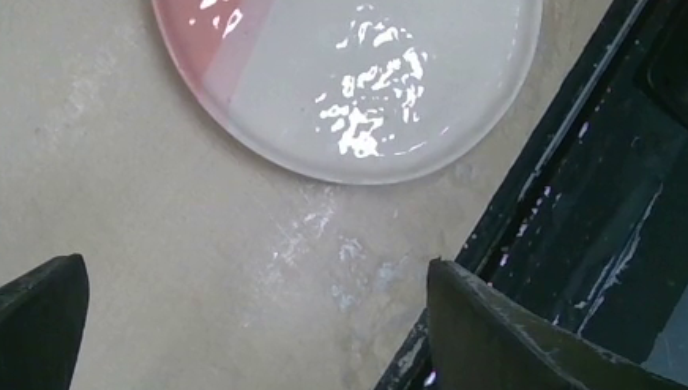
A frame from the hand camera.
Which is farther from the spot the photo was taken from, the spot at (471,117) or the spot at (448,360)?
The spot at (471,117) sits farther back.
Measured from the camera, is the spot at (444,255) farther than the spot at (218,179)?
yes
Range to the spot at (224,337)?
Around 32.0 centimetres.
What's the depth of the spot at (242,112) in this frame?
About 31.3 centimetres.
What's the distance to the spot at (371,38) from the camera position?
The spot at (371,38) sits about 33.9 centimetres away.
